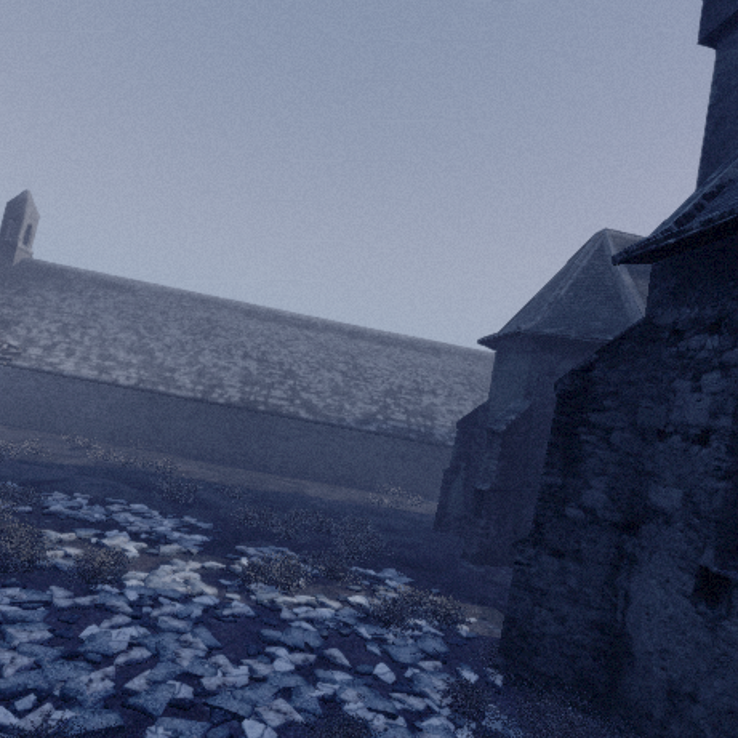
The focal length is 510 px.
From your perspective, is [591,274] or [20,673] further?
[591,274]

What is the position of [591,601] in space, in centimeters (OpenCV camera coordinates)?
(339, 357, 825)

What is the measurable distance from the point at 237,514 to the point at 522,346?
10629 millimetres

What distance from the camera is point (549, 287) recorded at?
61.6 ft

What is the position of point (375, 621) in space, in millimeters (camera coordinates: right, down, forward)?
(80, 4735, 9773)

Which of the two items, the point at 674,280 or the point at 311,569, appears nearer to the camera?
the point at 674,280

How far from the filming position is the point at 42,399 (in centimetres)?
2404

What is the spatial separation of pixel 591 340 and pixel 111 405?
21469 mm

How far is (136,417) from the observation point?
24.7 meters

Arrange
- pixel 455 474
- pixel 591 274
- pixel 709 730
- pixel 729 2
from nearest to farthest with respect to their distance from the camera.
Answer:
1. pixel 709 730
2. pixel 729 2
3. pixel 591 274
4. pixel 455 474

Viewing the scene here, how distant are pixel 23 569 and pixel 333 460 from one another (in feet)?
59.3

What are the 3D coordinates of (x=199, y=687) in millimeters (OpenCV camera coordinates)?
(-2212, 4106, 6603)

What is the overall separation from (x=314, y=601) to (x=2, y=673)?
541 centimetres

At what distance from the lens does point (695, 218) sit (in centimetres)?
844

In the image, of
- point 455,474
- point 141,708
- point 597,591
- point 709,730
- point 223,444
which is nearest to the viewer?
point 141,708

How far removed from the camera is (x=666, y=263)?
27.9 feet

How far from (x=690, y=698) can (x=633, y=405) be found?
385 cm

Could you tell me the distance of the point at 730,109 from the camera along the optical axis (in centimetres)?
1129

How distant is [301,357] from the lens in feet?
97.4

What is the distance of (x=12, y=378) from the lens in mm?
23858

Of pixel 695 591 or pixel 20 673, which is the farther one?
pixel 695 591

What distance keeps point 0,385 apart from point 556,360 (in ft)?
81.4

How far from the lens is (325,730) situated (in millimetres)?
6076
